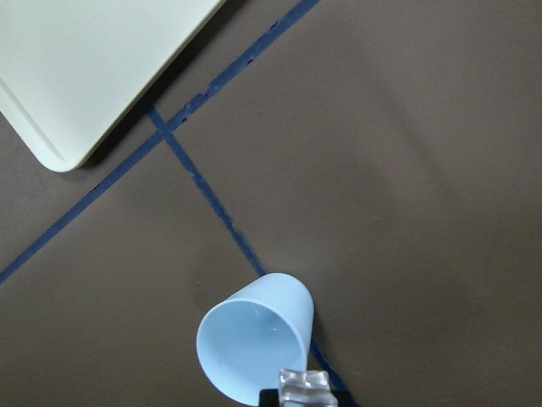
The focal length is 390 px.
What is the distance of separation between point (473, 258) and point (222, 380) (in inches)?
8.04

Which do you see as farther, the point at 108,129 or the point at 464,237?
the point at 108,129

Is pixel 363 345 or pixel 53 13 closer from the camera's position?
pixel 363 345

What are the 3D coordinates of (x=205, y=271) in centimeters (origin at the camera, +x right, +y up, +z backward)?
(-6.1, -6.3, -35.6)

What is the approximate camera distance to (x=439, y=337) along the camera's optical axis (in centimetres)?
30.5

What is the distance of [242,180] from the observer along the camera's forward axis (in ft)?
1.087

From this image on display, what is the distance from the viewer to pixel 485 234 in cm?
28.4

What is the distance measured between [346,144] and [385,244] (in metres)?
0.084

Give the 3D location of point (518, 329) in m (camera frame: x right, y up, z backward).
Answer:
(0.182, -0.094, -0.287)

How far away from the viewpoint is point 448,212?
0.948 ft

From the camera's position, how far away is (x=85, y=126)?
1.196 feet

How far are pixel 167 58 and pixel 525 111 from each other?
0.891 ft

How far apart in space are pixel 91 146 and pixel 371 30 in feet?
0.840

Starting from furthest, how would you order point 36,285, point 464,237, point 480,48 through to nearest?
point 36,285
point 464,237
point 480,48

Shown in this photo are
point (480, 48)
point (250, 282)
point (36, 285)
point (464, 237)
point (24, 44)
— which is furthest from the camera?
point (36, 285)

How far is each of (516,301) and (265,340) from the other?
0.193 m

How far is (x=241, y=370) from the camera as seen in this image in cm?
29.5

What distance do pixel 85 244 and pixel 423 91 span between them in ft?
1.104

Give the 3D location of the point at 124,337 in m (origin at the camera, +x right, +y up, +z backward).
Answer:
(-0.148, -0.137, -0.395)

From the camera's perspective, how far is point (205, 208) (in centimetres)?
34.5

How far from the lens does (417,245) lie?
0.982 feet

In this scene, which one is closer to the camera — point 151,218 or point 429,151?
point 429,151

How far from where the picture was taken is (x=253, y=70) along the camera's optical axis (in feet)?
1.027
